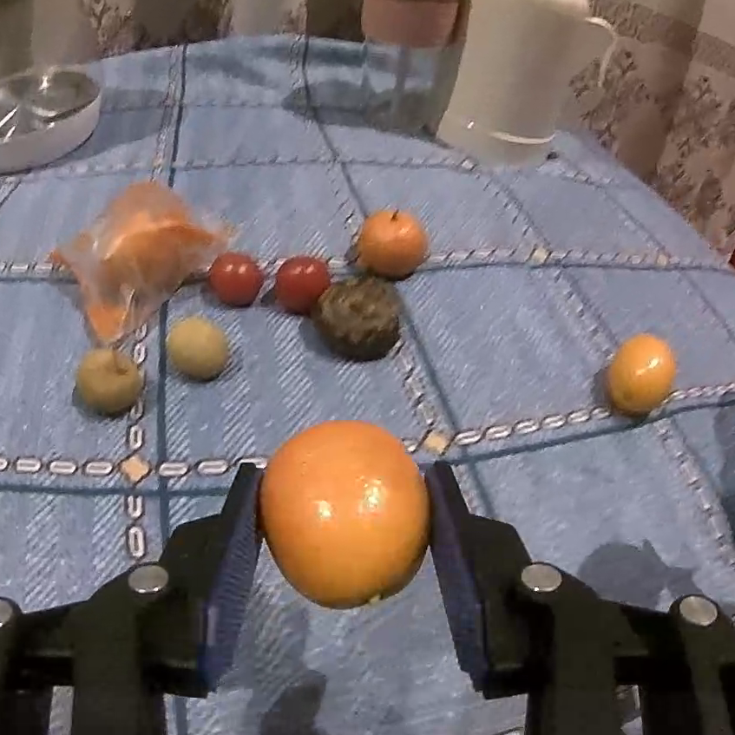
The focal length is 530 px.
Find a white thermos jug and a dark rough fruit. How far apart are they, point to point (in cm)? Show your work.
White thermos jug: pixel (524, 37), depth ≈ 38.5 cm
Dark rough fruit: pixel (359, 317), depth ≈ 25.5 cm
Gap in the image plane ≈ 28.9 cm
Depth gap = 38.5 - 25.5 = 13.0 cm
Total distance = √(gap in the image plane² + depth gap²) = √(28.9² + 13.0²) = 31.7 cm
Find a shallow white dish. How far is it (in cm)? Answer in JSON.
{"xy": [25, 115], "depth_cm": 37.0}
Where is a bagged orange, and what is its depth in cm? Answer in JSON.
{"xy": [142, 250], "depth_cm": 24.9}
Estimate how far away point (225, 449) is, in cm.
21.5
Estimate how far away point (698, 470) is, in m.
0.226
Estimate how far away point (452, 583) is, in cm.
8.6
